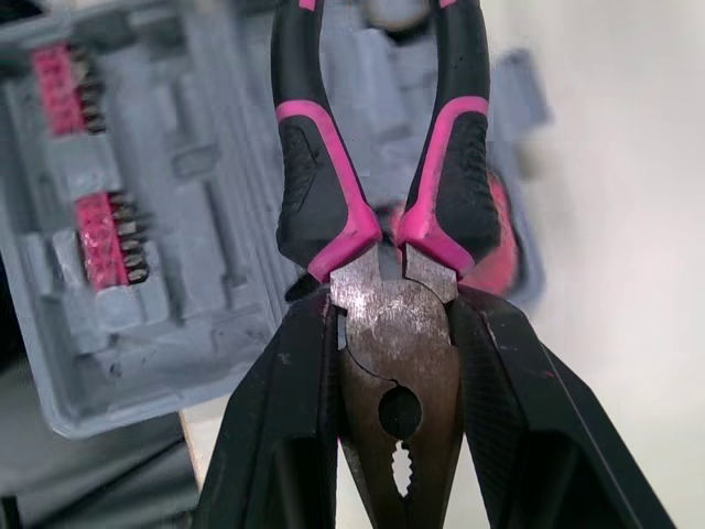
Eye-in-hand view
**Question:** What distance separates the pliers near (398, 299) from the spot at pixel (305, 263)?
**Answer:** 2.2 centimetres

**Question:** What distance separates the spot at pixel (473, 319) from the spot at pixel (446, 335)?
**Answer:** 0.9 centimetres

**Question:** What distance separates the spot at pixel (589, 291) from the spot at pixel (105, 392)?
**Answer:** 25.1 centimetres

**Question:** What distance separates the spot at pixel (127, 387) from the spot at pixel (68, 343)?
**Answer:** 3.6 centimetres

